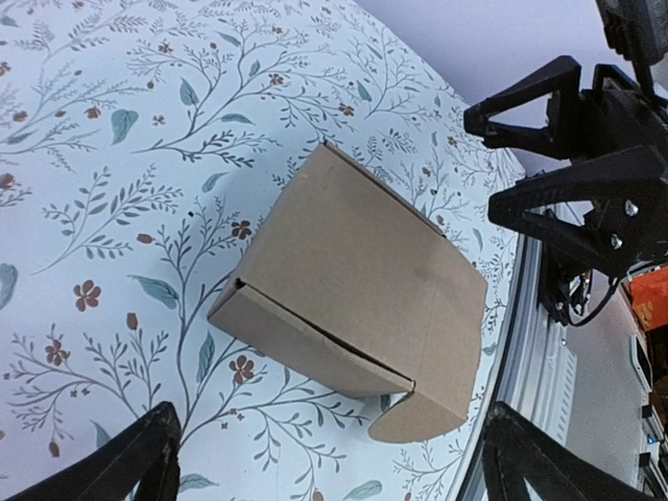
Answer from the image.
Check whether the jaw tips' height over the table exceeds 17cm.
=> No.
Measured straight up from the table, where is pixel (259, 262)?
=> It's 6.2cm up.
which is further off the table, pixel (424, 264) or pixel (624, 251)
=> It's pixel (624, 251).
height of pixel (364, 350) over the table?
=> It's 6.2cm up.
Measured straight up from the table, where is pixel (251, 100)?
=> It's 0.0cm up.
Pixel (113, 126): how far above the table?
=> It's 0.0cm up.
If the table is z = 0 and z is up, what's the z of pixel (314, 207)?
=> Its height is 6.1cm.
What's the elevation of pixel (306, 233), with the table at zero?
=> Its height is 6.2cm.
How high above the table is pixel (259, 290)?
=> It's 6.2cm up.
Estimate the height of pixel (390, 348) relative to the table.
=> Its height is 6.1cm.
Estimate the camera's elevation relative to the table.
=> The camera is at 19.9cm.
